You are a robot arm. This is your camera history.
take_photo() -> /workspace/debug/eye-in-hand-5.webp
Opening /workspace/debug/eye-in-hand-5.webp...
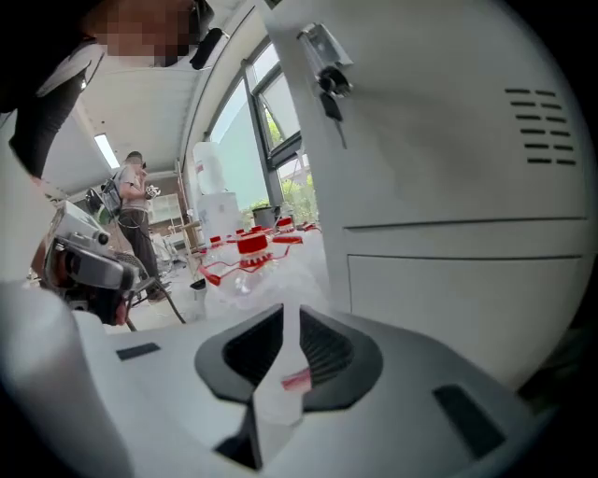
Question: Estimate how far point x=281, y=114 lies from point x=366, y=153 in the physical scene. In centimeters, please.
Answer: 146.2 centimetres.

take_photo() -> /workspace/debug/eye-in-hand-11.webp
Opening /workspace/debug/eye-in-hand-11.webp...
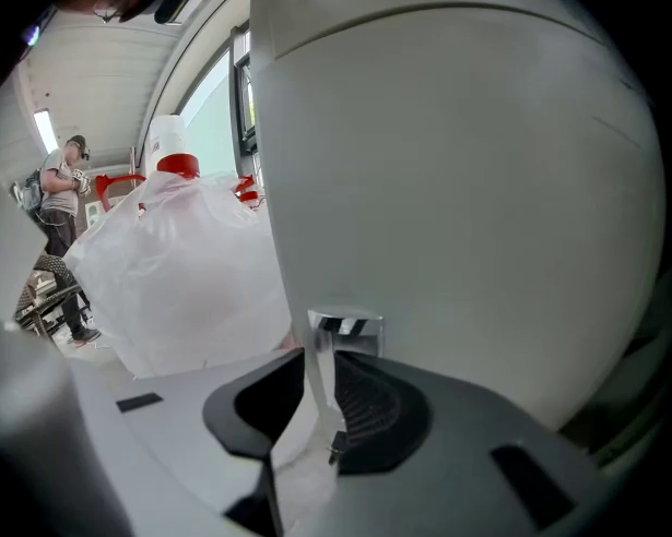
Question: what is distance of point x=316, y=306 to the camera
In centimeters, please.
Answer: 10.6 centimetres.

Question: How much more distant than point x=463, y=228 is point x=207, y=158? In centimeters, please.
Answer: 115.4 centimetres.

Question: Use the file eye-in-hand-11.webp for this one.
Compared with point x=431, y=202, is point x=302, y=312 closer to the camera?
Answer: Nope.

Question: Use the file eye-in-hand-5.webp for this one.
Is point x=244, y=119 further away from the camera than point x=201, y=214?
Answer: Yep.

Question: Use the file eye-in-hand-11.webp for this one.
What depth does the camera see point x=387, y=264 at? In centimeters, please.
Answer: 9.2 centimetres.

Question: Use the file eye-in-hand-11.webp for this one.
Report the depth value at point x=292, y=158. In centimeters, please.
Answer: 9.3 centimetres.

